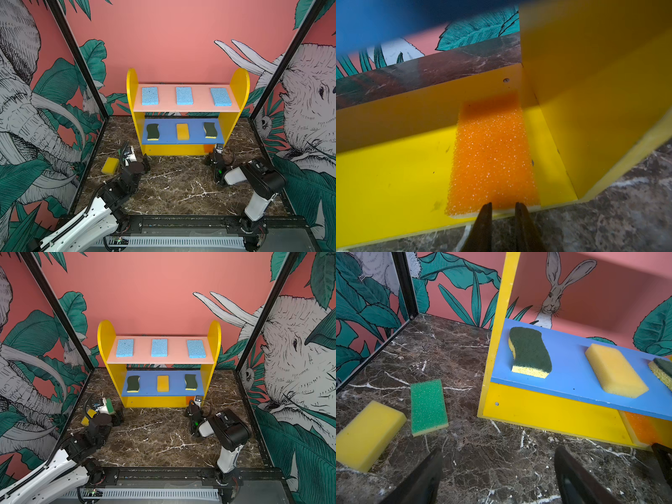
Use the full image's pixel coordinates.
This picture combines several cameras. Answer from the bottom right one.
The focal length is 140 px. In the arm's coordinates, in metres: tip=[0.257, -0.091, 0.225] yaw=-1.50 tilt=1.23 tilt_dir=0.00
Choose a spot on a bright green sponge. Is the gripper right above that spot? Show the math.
Bright green sponge: at (429, 406)
Going straight down, the gripper lands at: (469, 494)
Offset right in the image ~ -0.107 m
Offset up in the image ~ 0.139 m
Image right, in the arm's axes = (cos(yaw), sin(yaw)) = (cos(-1.50), sin(-1.50)) = (0.071, -0.997)
Image up, in the arm's axes = (-sin(yaw), cos(yaw)) = (0.997, 0.071)
Move = offset right * image right + offset up * image up = -0.107 * (0.071, -0.997) + 0.139 * (0.997, 0.071) = (0.131, 0.117) m
New position = tip + move = (0.257, -0.091) + (0.131, 0.117) = (0.388, 0.026) m
Length of the move = sqrt(0.131**2 + 0.117**2) = 0.176 m
Lined up (within 0.02 m)? 0.176 >= 0.02, so no
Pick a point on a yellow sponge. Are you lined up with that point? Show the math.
Yellow sponge: at (363, 435)
Going straight down, the gripper lands at: (469, 494)
Offset right in the image ~ -0.194 m
Offset up in the image ~ 0.071 m
Image right, in the arm's axes = (cos(yaw), sin(yaw)) = (cos(-1.50), sin(-1.50)) = (0.071, -0.997)
Image up, in the arm's axes = (-sin(yaw), cos(yaw)) = (0.997, 0.071)
Move = offset right * image right + offset up * image up = -0.194 * (0.071, -0.997) + 0.071 * (0.997, 0.071) = (0.057, 0.198) m
New position = tip + move = (0.257, -0.091) + (0.057, 0.198) = (0.314, 0.107) m
Length of the move = sqrt(0.057**2 + 0.198**2) = 0.206 m
Lined up (within 0.02 m)? 0.206 >= 0.02, so no
